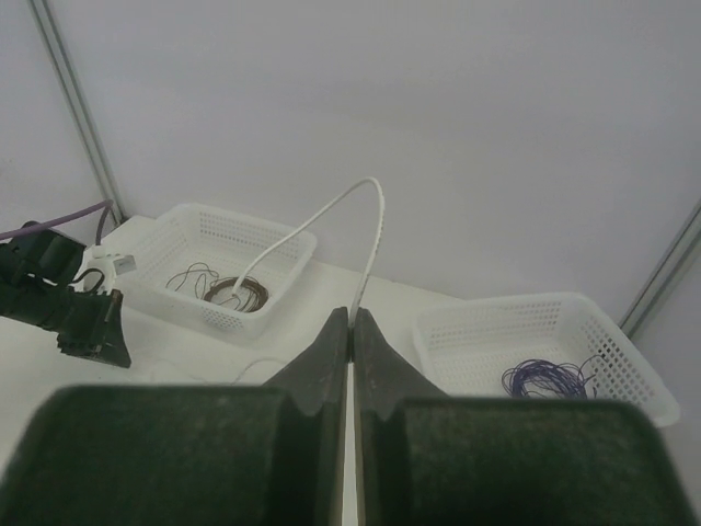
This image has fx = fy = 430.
**Question:** Given the spot at (184, 18) and the spot at (121, 192), return the one farther from the camera. Answer in a sentence.
**Answer:** Comparing how far the spot at (184, 18) and the spot at (121, 192) are from the camera, the farther is the spot at (121, 192).

**Question:** Give me the depth of the spot at (620, 124). Report lengths in centimetres. Answer in a sentence.
**Answer:** The photo places the spot at (620, 124) at a depth of 61.8 cm.

**Question:** what is distance of the spot at (157, 101) to the camera
Report lengths in centimetres. Answer in a sentence.
**Answer:** The z-distance from the camera to the spot at (157, 101) is 86.7 cm.

